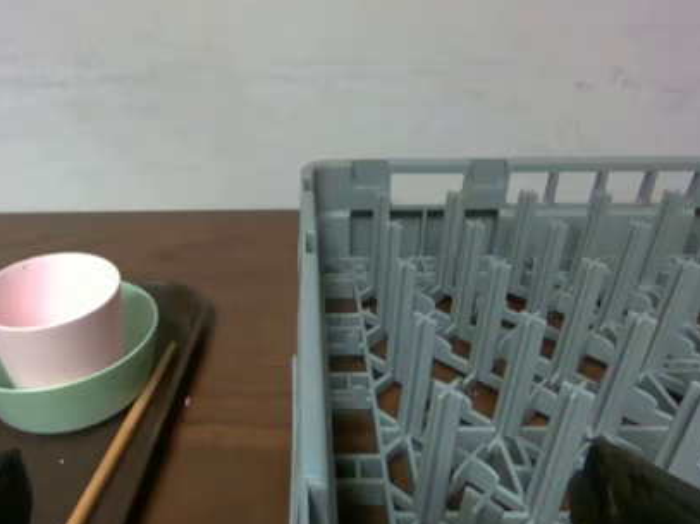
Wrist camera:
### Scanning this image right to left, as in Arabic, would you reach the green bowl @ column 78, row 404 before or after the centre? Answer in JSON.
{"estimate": "after"}

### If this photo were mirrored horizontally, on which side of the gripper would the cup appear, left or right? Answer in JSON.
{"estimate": "right"}

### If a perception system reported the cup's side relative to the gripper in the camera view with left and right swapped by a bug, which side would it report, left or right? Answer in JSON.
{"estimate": "right"}

